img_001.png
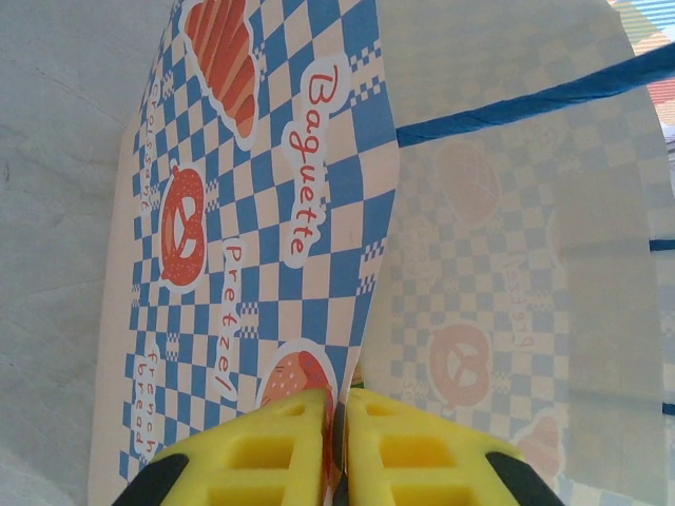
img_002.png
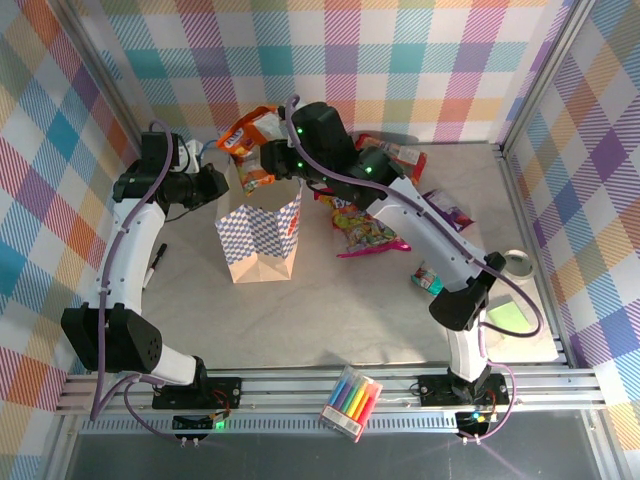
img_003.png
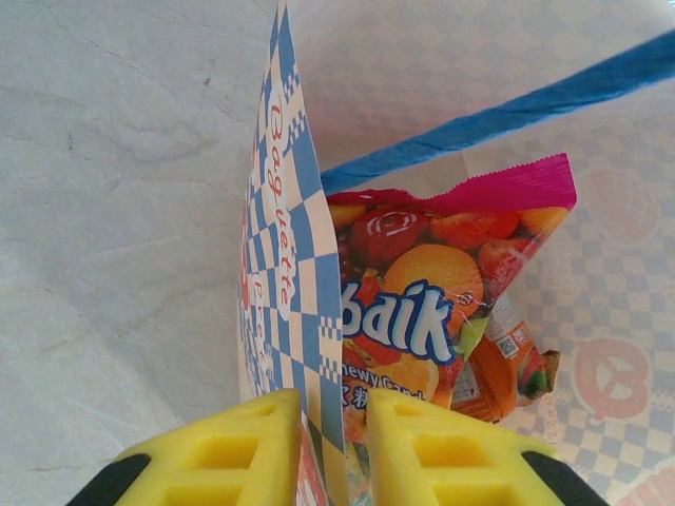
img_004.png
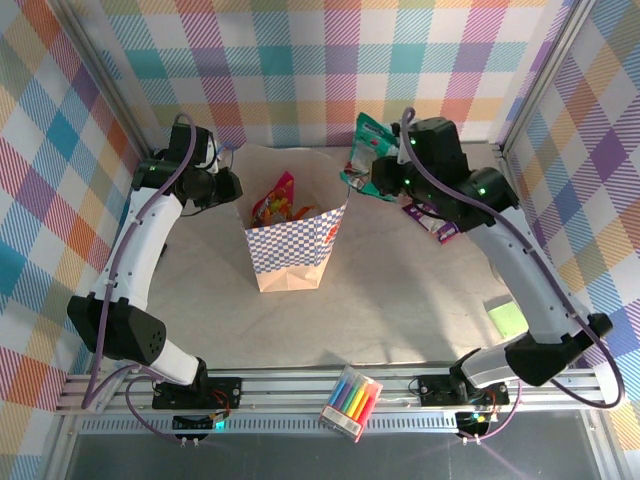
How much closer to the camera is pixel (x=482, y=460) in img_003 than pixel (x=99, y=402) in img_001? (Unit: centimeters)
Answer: 21.0 cm.
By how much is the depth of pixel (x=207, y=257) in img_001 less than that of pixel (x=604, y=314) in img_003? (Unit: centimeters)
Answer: 12.3 cm.
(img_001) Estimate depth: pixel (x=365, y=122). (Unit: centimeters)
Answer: About 9.3 cm.
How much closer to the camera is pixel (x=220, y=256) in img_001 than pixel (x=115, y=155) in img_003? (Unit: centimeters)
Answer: 16.3 cm.
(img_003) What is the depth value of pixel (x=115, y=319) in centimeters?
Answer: About 30.5 cm.
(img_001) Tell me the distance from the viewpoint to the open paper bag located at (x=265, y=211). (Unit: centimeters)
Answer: About 12.6 cm.
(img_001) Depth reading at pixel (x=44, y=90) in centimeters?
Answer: About 29.5 cm.
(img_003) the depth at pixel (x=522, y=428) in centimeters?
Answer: About 30.8 cm.
